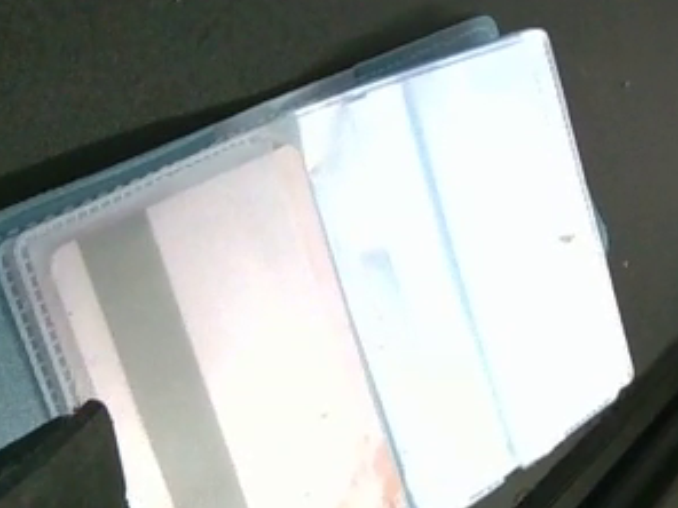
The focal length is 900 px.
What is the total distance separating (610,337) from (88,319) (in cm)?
13.2

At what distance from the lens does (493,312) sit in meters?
0.201

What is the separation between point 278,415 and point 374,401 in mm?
26

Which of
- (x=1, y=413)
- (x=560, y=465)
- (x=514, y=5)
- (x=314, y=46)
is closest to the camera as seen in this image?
(x=1, y=413)

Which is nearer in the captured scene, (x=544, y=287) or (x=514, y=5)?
(x=544, y=287)

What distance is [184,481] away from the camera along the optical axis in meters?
0.152

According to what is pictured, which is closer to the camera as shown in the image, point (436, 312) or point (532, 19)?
point (436, 312)

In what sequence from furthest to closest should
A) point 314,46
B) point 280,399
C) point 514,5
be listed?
point 514,5 → point 314,46 → point 280,399

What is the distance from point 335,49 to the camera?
0.193 meters

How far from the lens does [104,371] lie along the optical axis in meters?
0.142

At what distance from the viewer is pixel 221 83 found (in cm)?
17.1

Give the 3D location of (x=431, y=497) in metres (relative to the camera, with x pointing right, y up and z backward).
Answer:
(0.020, -0.052, -0.198)

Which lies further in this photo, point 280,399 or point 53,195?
point 280,399

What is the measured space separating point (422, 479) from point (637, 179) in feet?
0.477

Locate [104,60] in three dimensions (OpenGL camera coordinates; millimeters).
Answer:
(-39, 32, -154)

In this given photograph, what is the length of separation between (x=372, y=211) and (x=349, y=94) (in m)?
0.024

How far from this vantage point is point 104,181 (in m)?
0.147

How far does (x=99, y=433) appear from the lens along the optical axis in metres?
0.098

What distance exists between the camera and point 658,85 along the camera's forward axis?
306 mm

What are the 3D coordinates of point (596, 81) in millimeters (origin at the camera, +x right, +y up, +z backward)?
(81, 55, -274)

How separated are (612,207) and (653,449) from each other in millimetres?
89

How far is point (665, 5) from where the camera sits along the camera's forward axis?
31.3cm

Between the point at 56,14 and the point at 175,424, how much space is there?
68 millimetres
